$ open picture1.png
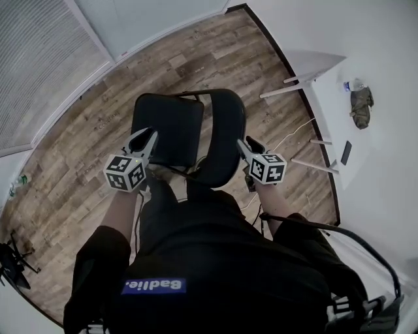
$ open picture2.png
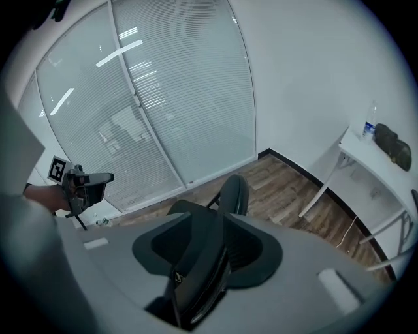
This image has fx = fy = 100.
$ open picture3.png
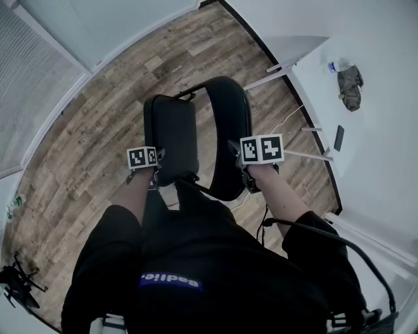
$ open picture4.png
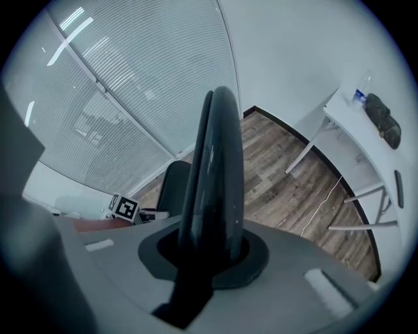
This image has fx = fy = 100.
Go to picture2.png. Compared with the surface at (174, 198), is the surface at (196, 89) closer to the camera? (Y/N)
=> Y
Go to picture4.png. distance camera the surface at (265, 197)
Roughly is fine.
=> 0.83 m from the camera.
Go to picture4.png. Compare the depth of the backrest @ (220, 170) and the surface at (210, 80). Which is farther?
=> The surface at (210, 80) sits farther back.
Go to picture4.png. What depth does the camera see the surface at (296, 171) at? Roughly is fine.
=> 0.83 m or so.
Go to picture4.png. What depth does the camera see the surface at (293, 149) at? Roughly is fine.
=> The surface at (293, 149) sits about 0.93 m away.
